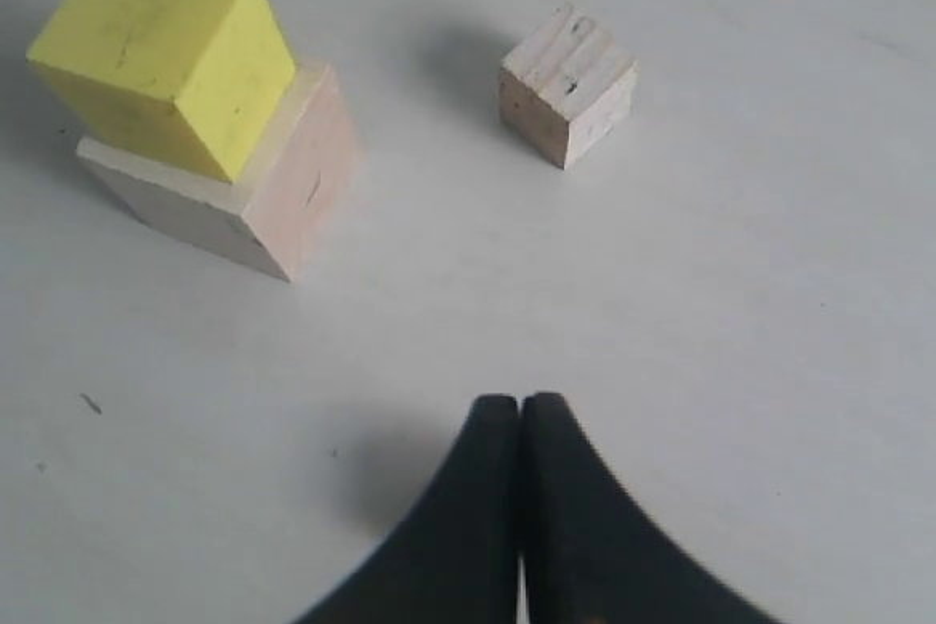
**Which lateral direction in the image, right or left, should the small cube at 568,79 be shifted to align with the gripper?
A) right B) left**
B

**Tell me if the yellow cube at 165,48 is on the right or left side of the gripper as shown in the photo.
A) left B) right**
A

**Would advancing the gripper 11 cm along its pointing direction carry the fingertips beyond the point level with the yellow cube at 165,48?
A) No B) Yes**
A

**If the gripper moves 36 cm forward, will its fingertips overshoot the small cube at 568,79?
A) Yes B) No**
A

